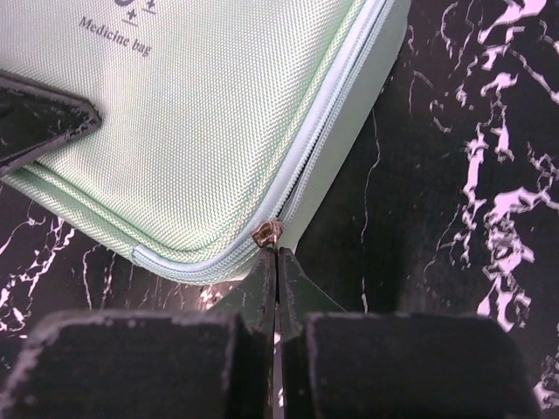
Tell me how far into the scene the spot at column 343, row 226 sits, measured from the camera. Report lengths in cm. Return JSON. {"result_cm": 22.1}
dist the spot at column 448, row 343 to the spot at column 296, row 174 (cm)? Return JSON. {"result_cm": 12.9}
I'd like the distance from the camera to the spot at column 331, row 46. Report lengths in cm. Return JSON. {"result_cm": 15.8}
